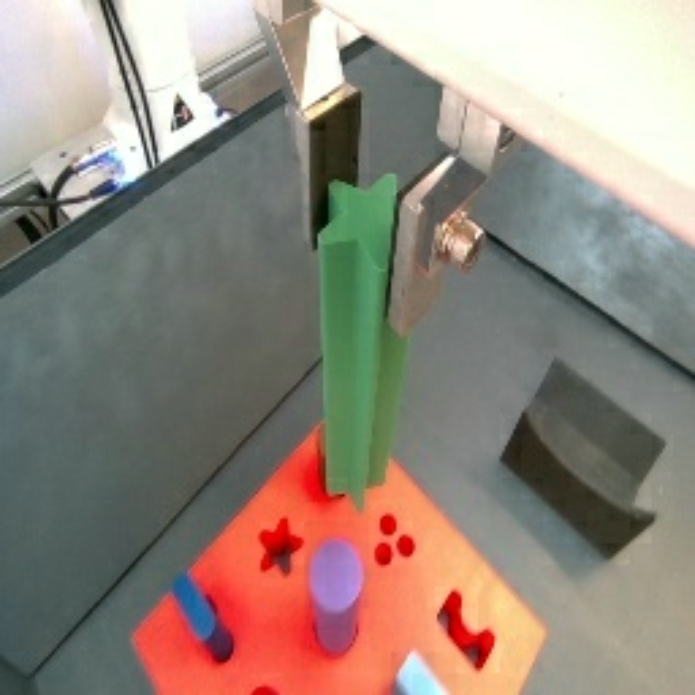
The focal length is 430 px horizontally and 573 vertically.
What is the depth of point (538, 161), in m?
0.577
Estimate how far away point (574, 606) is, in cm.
38.5
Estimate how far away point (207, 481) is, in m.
0.440
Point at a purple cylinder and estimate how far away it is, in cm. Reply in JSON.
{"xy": [337, 576], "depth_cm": 25.3}
